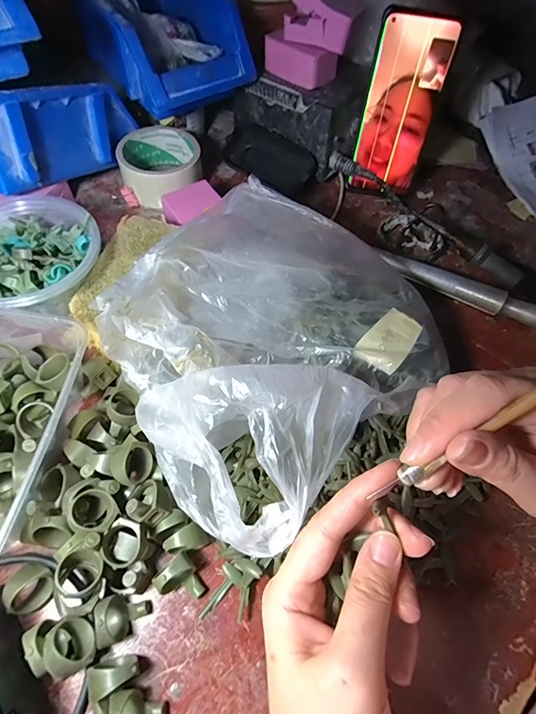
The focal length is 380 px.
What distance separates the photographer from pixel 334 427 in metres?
0.225

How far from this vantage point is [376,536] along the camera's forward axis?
0.188m

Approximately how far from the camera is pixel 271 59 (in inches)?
15.97

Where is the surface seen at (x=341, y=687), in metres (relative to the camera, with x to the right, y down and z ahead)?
(0.028, 0.127, 0.147)

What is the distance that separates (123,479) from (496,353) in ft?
1.108

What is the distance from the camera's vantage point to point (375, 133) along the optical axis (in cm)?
40.8

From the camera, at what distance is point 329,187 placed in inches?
18.04

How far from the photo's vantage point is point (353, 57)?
1.415 feet

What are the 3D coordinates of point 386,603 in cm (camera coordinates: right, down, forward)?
(5.3, 11.0, 17.0)

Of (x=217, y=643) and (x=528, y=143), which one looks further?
(x=528, y=143)

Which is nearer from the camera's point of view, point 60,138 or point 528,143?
point 60,138

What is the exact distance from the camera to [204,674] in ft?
0.748

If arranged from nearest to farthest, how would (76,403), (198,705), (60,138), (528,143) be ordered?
1. (198,705)
2. (76,403)
3. (60,138)
4. (528,143)

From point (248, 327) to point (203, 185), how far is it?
202mm

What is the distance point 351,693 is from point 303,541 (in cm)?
5.9

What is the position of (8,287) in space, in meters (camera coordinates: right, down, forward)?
(-0.203, -0.055, 0.297)

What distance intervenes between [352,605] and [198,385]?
0.128 metres

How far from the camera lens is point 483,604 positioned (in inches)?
9.95

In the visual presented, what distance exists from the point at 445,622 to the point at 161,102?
48.2 cm

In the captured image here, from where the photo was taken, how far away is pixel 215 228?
10.96 inches

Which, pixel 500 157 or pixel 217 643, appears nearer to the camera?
pixel 217 643

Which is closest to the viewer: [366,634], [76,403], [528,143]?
[366,634]

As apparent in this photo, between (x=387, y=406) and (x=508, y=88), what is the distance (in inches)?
21.13
